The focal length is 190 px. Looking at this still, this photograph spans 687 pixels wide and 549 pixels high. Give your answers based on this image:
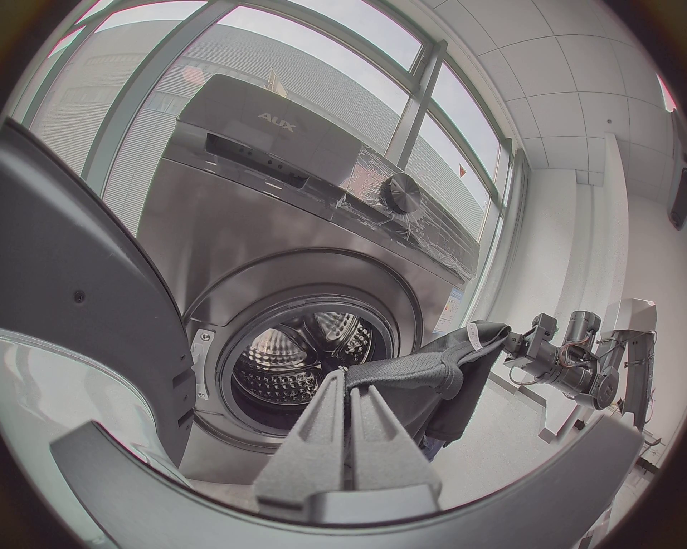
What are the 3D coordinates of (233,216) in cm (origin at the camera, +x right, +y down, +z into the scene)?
(-11.9, -6.2, 17.8)

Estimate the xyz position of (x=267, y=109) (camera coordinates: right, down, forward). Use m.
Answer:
(-0.083, -0.183, 0.154)

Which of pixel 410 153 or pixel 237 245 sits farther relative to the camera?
pixel 410 153

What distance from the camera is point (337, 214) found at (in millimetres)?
223

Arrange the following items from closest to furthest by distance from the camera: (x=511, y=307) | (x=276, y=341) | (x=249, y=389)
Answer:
(x=249, y=389) < (x=276, y=341) < (x=511, y=307)

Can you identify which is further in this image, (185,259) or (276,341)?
(276,341)

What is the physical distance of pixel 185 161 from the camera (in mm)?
139

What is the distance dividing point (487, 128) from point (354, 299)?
8.004 feet

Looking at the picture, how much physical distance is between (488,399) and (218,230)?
2359 millimetres

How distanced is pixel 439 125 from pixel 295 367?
71.65 inches

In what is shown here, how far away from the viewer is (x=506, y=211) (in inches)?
67.45

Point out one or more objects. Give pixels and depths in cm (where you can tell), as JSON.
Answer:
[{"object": "cloth", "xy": [429, 368]}, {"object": "drum", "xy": [304, 358], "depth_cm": 61.1}]

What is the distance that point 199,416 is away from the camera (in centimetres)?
21.4

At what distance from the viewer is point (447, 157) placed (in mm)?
1231

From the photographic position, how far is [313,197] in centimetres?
20.4

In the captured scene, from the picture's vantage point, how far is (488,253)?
1775 mm

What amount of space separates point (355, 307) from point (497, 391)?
91.21 inches

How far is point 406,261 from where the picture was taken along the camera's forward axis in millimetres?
289
